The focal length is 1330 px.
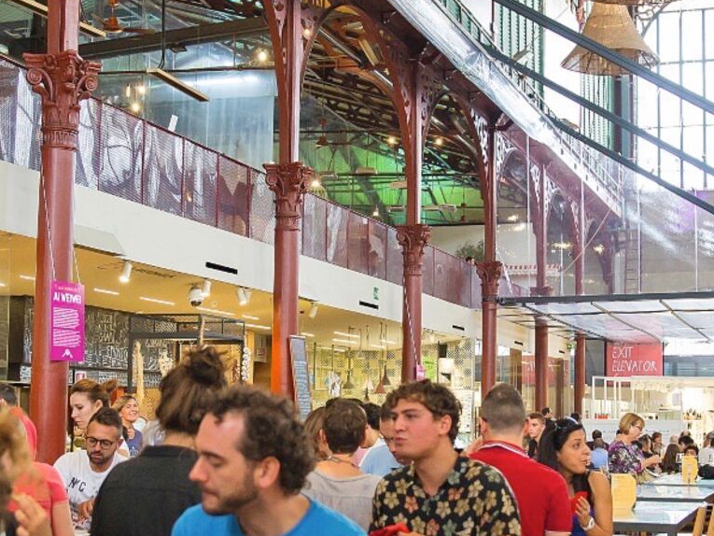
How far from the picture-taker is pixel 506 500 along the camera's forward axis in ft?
13.3

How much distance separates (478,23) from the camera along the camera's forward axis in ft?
67.7

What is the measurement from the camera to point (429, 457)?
4.13 metres

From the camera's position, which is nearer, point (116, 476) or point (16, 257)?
point (116, 476)

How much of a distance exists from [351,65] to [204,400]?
1850cm

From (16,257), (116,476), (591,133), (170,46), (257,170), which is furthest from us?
(591,133)

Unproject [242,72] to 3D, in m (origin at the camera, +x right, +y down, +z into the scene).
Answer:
(-1.88, -3.20, 21.78)

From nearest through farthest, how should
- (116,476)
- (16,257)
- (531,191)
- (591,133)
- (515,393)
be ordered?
(116,476)
(515,393)
(16,257)
(531,191)
(591,133)

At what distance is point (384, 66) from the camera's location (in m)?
20.7

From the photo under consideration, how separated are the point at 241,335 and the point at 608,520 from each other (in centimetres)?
1098

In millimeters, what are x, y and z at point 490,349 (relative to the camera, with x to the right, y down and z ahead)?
(2464, 1507, 24462)

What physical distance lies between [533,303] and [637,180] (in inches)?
119

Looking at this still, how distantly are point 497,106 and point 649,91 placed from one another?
62.7ft

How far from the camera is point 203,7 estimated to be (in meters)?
22.4

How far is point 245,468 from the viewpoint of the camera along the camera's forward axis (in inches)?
113

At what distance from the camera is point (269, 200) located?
1762 centimetres

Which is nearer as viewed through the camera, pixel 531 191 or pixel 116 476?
pixel 116 476

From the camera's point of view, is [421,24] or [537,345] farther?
[537,345]

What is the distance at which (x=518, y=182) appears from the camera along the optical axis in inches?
1122

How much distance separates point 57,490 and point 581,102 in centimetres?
1123

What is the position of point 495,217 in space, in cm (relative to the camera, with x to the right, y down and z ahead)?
(254, -94, 2439)

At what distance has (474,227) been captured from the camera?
34.6m

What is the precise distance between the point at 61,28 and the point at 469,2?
1097 centimetres
